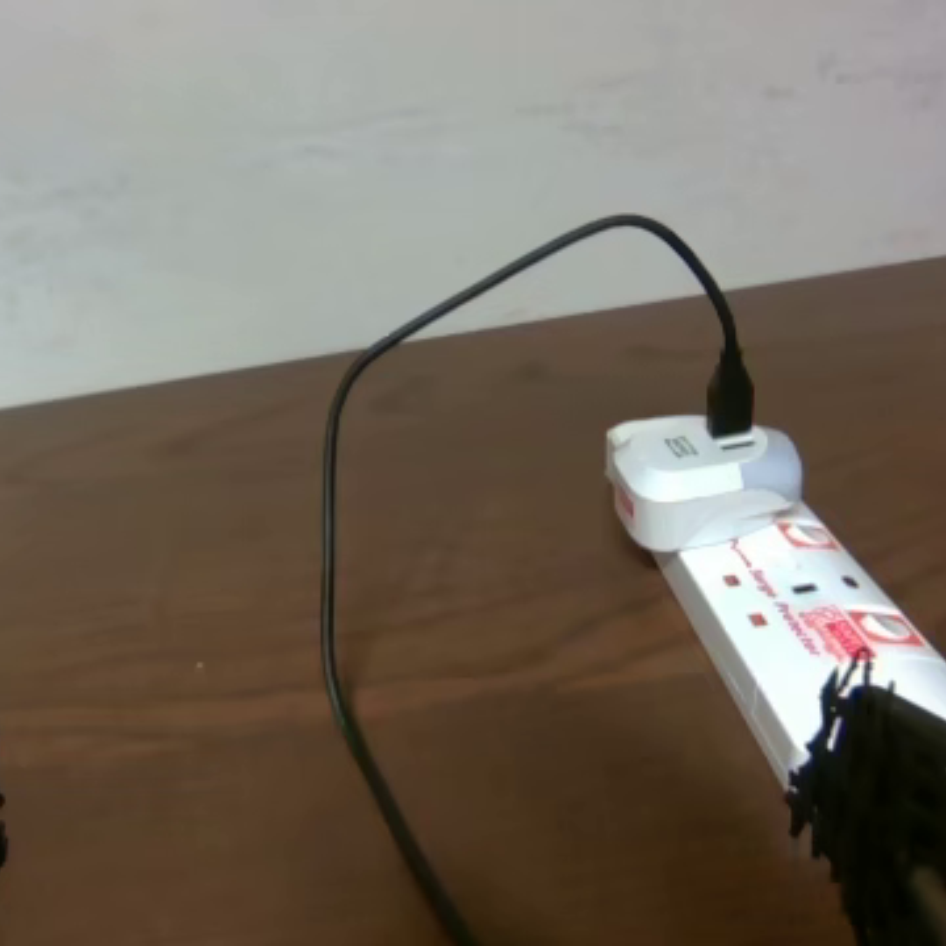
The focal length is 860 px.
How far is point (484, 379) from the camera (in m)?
0.552
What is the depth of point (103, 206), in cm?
56.4
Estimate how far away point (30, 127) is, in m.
0.537
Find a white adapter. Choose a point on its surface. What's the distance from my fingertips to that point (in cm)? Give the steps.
Where the fingertips would meet: pixel (379, 782), depth ~ 9.5 cm
White adapter: pixel (700, 487), depth ~ 34.1 cm
Ahead = object depth - fingertip depth = 34.1 - 9.5 = 24.6 cm
Right of the fingertips ~ 12.8 cm
Down from the fingertips ~ -2.7 cm
Straight-line distance = sqrt(ahead**2 + right**2 + down**2) = sqrt(24.6**2 + 12.8**2 + (-2.7)**2) = 27.9 cm
